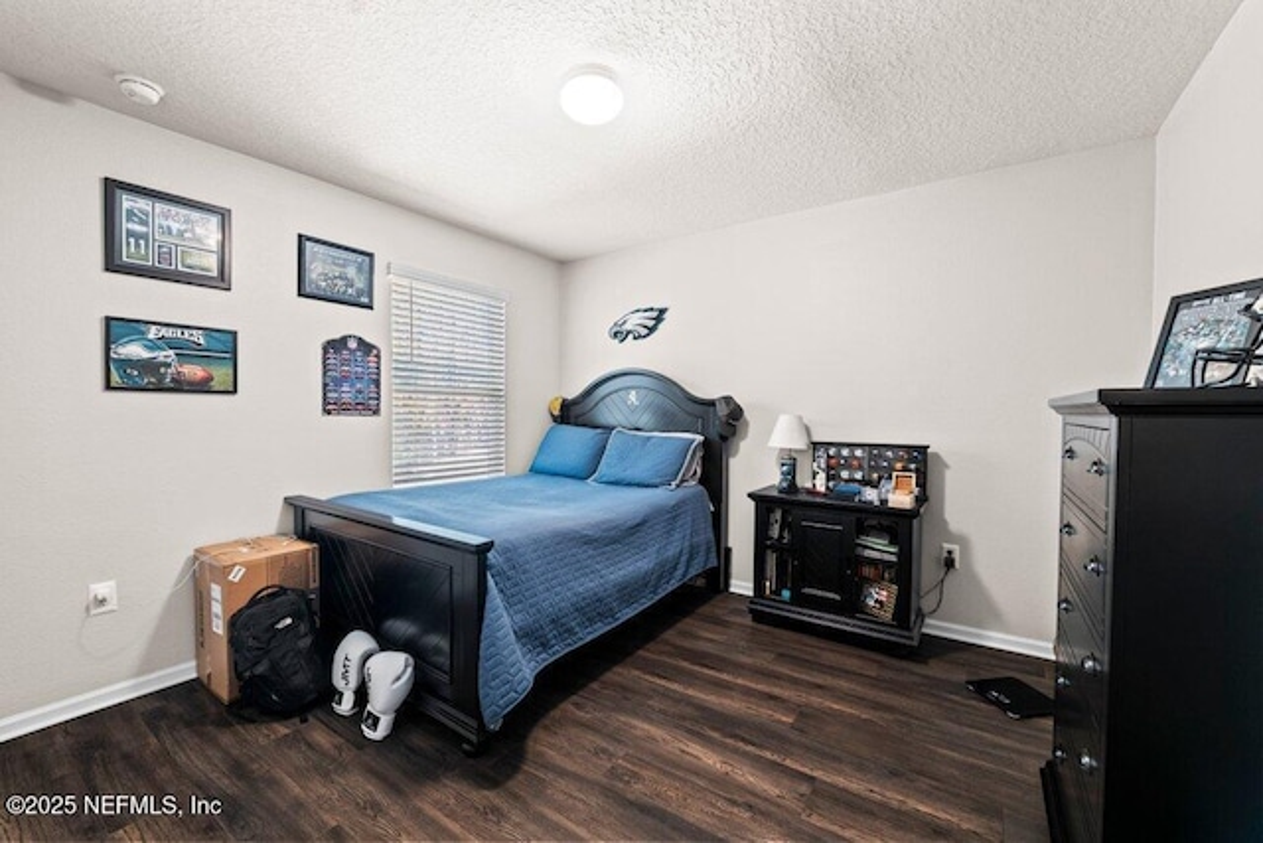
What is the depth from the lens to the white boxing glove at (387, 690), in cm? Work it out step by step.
Edges: (387, 650), (382, 741)
True size across the line of sight ~ 32.9 cm
Size in pixels = sqrt((387 - 382)**2 + (741 - 650)**2) = 91 px
Focal length ~ 510 px
Distance from the camera = focal length * true size / size in pixels = 510 * 32.9 / 91 = 184.4 cm
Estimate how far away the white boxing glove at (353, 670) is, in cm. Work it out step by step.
Edges: (365, 631), (334, 711)
True size across the line of sight ~ 33.6 cm
Size in pixels = sqrt((365 - 334)**2 + (711 - 631)**2) = 86 px
Distance from the camera = focal length * true size / size in pixels = 510 * 33.6 / 86 = 199.3 cm
